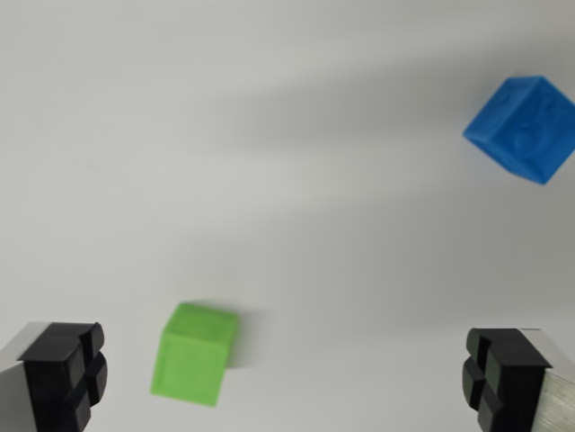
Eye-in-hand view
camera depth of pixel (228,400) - 40.1 cm
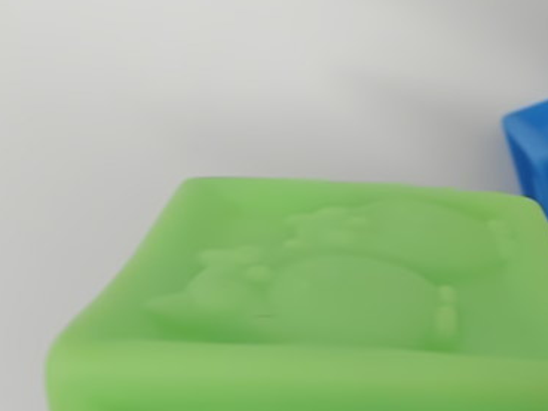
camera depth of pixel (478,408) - 7.0 cm
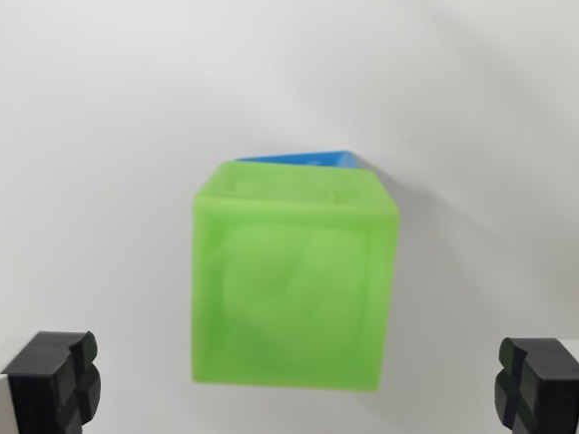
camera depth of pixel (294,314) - 14.0 cm
